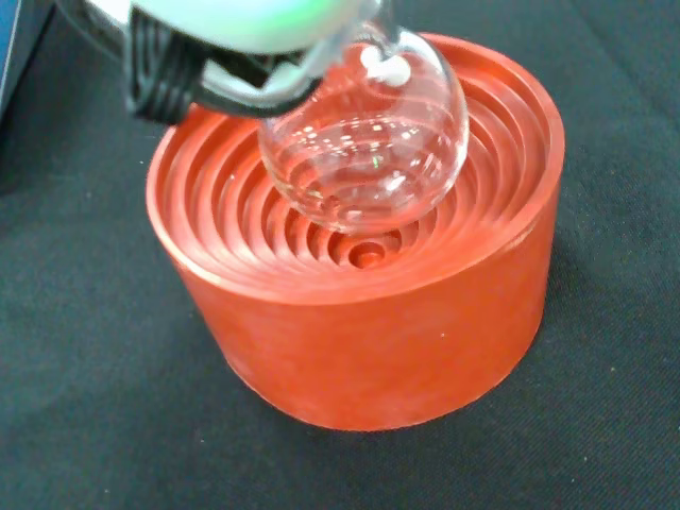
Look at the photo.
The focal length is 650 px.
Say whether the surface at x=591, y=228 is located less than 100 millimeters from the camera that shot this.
no
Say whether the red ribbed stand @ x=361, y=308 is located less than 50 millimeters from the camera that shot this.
no
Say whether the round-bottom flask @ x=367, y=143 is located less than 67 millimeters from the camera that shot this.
no
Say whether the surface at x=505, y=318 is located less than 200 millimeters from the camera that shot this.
yes
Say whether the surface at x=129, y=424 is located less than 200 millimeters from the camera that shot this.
yes
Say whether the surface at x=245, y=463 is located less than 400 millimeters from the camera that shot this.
yes
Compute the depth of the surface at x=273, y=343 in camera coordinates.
Roughly 133 millimeters.
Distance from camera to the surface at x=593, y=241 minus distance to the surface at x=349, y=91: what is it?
The gap is 47 millimeters.
